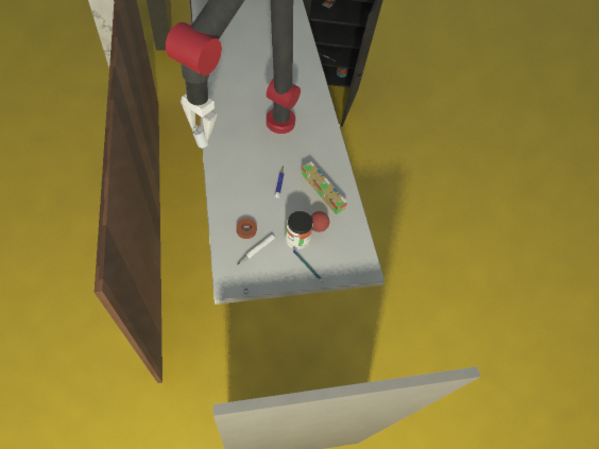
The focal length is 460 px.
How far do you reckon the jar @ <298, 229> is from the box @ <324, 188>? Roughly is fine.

~23 cm

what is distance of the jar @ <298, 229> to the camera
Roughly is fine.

~136 cm

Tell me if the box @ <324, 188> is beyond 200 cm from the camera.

No

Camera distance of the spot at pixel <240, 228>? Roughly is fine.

~144 cm

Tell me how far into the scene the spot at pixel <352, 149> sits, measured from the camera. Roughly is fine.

~280 cm

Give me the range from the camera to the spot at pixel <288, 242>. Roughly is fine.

~143 cm

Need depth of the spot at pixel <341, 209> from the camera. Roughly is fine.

~152 cm

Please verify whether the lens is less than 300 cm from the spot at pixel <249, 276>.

Yes

